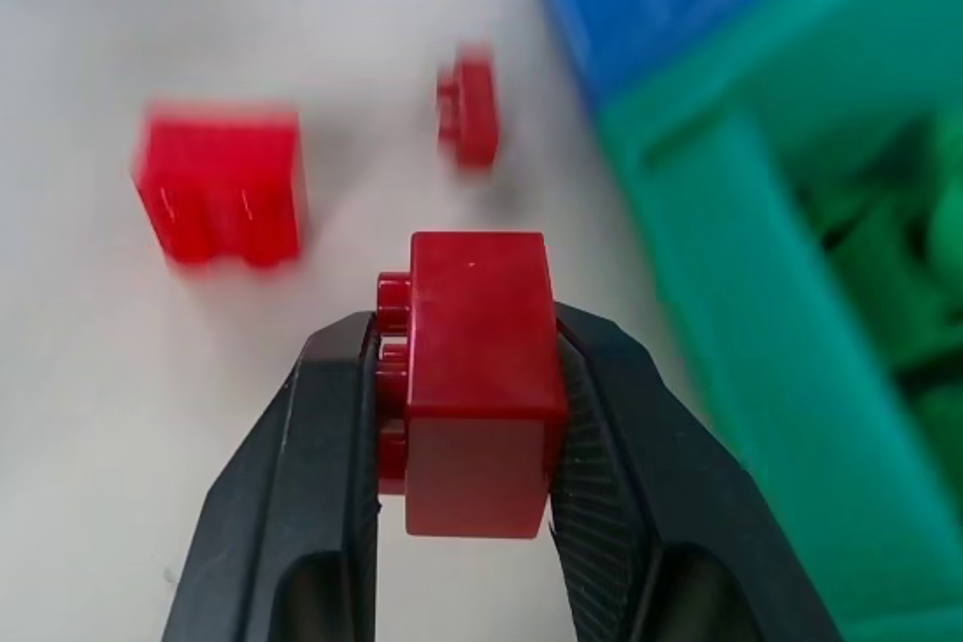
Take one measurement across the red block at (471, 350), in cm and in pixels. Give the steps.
True size ≈ 4.0 cm
Edges: (471, 232), (471, 537)
Apparent size = 537 - 232 = 305 px
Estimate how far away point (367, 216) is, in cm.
18.3
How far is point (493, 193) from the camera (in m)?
0.189
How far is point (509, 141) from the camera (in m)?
0.199
